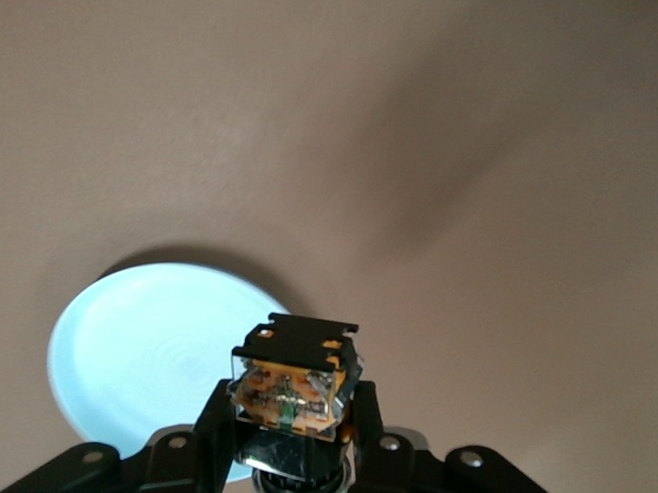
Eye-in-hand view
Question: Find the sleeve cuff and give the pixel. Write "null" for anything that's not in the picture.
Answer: null

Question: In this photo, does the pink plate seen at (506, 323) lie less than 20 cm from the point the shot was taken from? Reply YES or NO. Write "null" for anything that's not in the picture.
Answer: null

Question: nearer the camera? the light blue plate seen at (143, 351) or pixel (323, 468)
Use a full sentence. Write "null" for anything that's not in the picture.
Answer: Between pixel (323, 468) and the light blue plate seen at (143, 351), the nearer to the camera turns out to be pixel (323, 468).

